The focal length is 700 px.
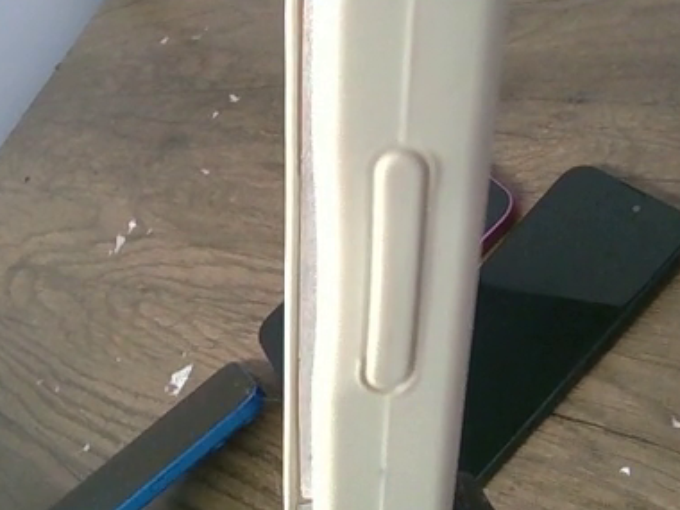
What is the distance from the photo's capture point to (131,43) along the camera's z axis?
2.429 ft

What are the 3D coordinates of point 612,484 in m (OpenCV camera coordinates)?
(0.098, 0.082, 0.242)

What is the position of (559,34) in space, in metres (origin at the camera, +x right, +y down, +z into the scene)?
(0.120, -0.121, 0.375)

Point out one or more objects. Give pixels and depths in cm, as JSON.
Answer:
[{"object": "cream-white cased phone", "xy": [396, 192], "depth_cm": 4.7}]

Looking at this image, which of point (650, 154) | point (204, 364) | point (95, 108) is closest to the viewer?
point (650, 154)

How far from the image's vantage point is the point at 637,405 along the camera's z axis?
250mm

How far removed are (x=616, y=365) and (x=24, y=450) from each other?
38.7 centimetres

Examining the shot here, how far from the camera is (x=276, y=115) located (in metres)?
0.500

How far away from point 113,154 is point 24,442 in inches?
10.21

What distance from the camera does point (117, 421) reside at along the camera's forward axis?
1.405 feet

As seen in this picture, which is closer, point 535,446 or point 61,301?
point 535,446

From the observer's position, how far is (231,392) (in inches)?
14.23

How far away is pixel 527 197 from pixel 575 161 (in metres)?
0.028

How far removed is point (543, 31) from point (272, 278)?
20.8 cm

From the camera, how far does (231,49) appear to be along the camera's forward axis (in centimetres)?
59.8

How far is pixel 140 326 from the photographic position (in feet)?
1.528

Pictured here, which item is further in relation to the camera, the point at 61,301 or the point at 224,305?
the point at 61,301

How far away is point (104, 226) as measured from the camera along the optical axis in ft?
1.852
